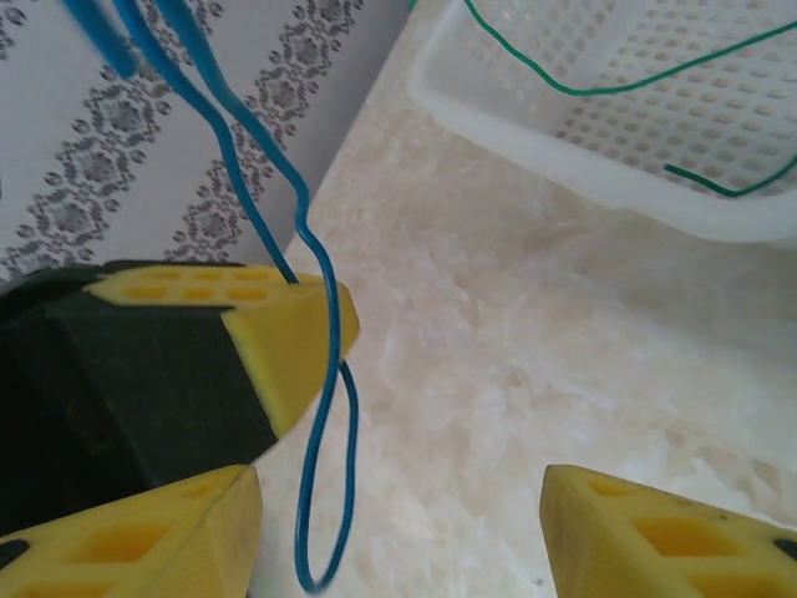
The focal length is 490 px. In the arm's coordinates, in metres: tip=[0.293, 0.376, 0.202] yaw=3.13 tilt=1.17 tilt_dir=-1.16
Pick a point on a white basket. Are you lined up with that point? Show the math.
White basket: at (720, 118)
Spot straight below the gripper: (701, 548)
Error right in the picture: about 0.075 m
Error up in the picture: about 0.206 m
Picture right, in the arm's axes = (cos(yaw), sin(yaw)) = (cos(3.13), sin(3.13)) = (-1.000, 0.012)
Picture up, in the arm's axes = (-sin(yaw), cos(yaw)) = (-0.012, -1.000)
Move = error right * picture right + error up * picture up = 0.075 * (-1.000, 0.012) + 0.206 * (-0.012, -1.000) = (-0.077, -0.205) m
Goal = tip + move = (0.293, 0.376) + (-0.077, -0.205) = (0.216, 0.171) m
Distance to move = sqrt((-0.077)^2 + (-0.205)^2) = 0.219 m
Lined up (within 0.02 m)? 0.219 >= 0.02, so no
